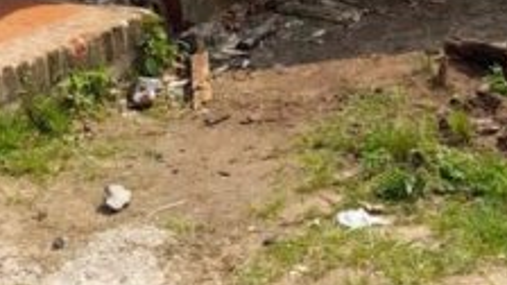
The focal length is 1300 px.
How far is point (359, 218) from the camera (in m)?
4.336
